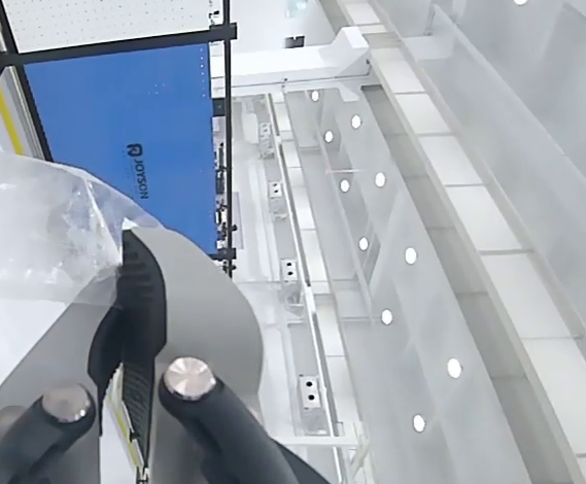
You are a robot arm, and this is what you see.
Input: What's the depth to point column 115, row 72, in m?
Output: Maybe 2.370 m.
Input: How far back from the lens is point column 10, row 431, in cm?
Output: About 6.8 cm from the camera.
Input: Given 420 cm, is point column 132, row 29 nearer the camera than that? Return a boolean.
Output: true
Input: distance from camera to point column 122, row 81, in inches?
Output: Approximately 95.1 in.
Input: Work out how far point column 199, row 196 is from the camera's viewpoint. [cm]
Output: The camera is 303.5 cm from point column 199, row 196.
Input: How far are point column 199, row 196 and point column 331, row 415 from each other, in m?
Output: 4.550 m
